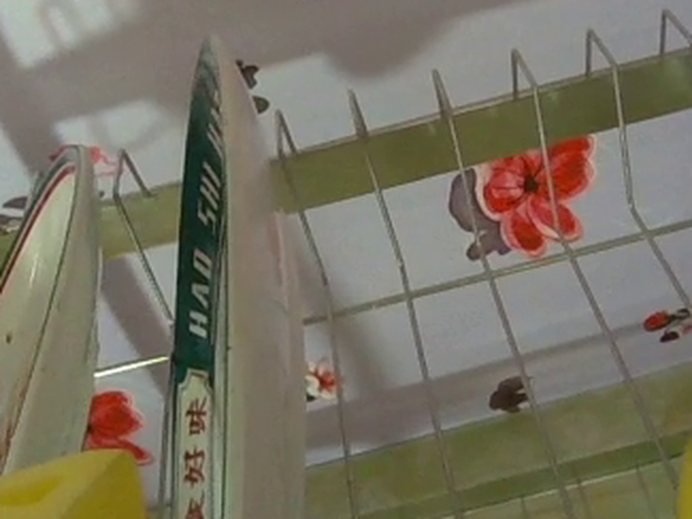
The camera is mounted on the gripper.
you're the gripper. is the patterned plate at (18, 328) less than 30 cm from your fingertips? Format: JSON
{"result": true}

